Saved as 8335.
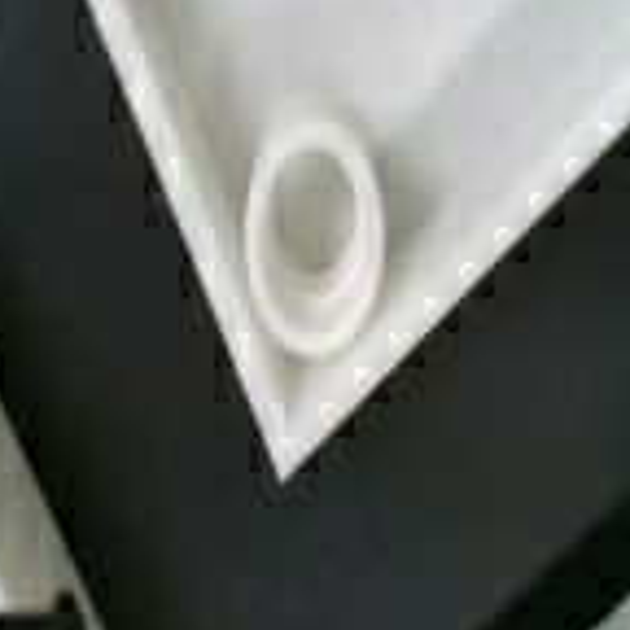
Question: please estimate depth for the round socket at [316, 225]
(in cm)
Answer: It's 17.9 centimetres away.

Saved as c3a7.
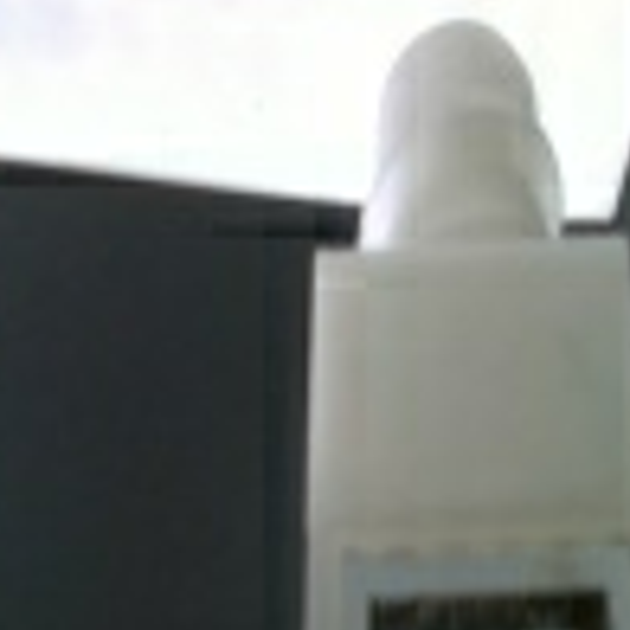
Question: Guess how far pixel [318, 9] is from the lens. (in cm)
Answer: Its depth is about 15.4 centimetres.

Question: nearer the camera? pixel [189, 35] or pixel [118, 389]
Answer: pixel [189, 35]

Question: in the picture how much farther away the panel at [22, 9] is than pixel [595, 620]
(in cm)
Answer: by 8.1 centimetres

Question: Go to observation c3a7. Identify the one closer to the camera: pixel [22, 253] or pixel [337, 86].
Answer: Going with pixel [337, 86].

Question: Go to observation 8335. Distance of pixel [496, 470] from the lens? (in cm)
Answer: 19.7 centimetres, roughly.

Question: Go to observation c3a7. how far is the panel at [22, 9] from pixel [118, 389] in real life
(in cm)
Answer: They're about 8.2 centimetres apart.

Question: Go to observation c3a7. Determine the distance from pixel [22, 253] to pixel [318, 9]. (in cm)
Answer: Estimated: 8.4 centimetres.

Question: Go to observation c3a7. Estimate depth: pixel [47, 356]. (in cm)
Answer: I'd say 22.3 centimetres.

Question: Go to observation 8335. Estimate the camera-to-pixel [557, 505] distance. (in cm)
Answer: It's 19.9 centimetres away.

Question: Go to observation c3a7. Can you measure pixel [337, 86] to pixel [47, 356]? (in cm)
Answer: Somewhere around 9.0 centimetres.

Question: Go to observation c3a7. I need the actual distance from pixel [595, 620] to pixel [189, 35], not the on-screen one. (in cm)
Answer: Somewhere around 9.9 centimetres.

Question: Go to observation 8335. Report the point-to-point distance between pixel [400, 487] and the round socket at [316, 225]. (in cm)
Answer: ~5.1 centimetres

